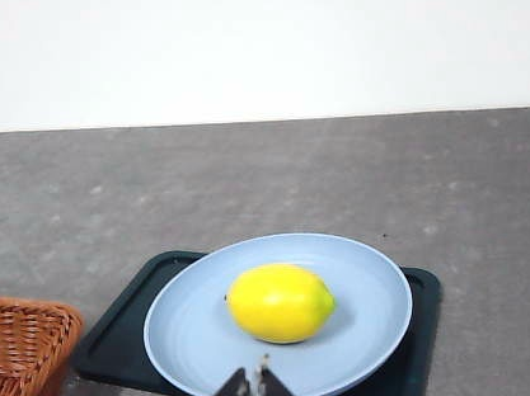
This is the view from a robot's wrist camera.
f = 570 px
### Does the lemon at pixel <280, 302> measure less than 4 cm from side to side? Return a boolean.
false

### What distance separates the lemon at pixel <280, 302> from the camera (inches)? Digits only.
15.1

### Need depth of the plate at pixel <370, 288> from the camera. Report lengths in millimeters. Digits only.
441

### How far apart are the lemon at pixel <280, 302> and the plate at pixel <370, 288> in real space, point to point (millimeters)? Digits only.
92

